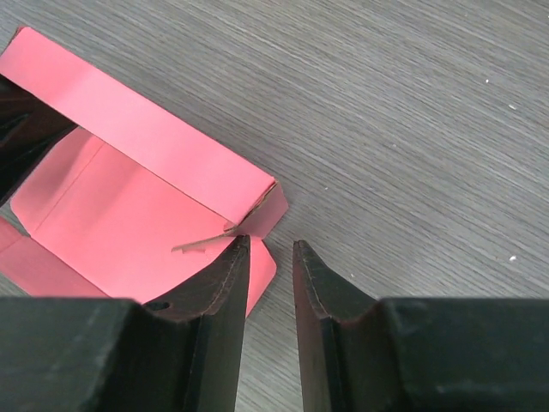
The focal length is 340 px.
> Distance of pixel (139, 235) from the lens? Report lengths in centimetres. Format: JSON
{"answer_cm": 20.2}
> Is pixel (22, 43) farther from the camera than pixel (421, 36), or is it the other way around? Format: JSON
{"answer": "pixel (421, 36)"}
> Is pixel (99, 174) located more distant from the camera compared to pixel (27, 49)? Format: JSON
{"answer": true}
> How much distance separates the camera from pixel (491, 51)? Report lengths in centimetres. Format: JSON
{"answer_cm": 20.6}
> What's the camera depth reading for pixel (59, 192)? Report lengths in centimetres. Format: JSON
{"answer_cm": 20.9}
